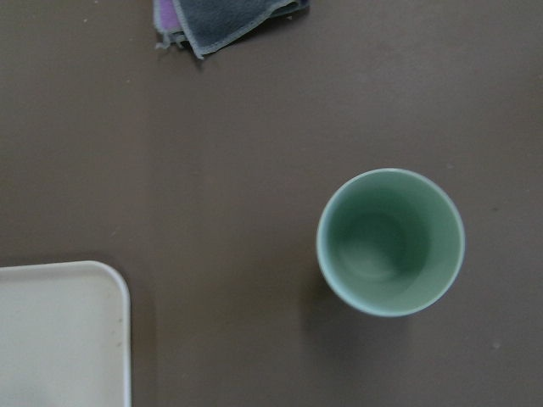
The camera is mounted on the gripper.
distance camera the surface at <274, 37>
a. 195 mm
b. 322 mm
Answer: b. 322 mm
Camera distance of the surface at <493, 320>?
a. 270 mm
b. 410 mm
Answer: a. 270 mm
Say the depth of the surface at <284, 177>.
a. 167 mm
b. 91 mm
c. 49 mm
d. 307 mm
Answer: d. 307 mm
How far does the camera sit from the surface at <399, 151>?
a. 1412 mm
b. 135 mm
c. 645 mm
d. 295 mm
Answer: d. 295 mm
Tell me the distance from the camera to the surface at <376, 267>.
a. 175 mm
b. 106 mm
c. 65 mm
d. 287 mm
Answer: d. 287 mm
